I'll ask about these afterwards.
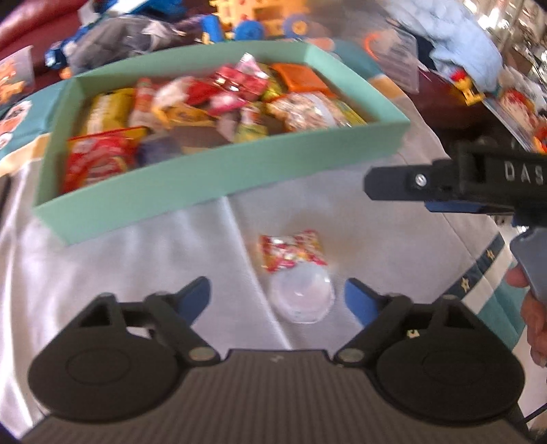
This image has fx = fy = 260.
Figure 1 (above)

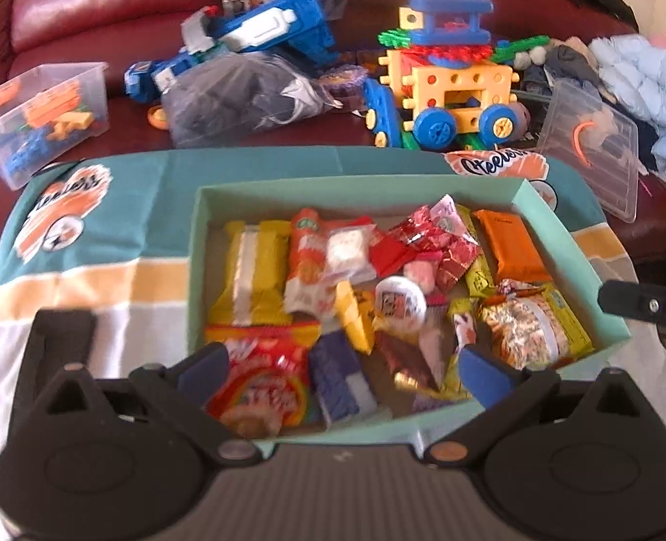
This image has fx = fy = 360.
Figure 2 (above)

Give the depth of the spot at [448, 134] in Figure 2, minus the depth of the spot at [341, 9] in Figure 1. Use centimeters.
-21 cm.
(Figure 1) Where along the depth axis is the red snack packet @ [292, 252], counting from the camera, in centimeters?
19 cm.
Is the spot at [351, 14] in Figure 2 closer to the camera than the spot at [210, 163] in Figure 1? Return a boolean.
False
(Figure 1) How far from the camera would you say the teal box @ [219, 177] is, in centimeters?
20 cm.
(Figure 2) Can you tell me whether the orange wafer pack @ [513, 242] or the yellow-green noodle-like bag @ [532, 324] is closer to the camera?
The yellow-green noodle-like bag.
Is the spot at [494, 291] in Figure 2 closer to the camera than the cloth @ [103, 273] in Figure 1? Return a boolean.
False
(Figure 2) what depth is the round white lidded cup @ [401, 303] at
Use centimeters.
29 cm.
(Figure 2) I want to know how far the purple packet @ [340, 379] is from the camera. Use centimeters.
26 cm.
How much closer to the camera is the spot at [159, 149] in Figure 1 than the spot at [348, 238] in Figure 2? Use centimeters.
11 cm.
